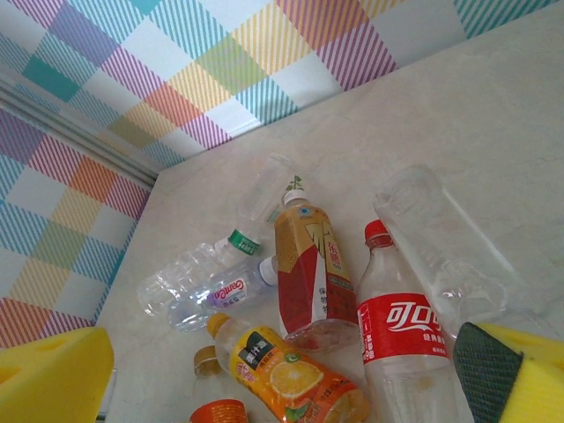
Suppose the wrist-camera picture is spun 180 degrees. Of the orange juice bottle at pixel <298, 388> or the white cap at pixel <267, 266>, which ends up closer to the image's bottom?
the white cap
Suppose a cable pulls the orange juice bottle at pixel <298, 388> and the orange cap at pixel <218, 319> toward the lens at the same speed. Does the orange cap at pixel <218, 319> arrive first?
no
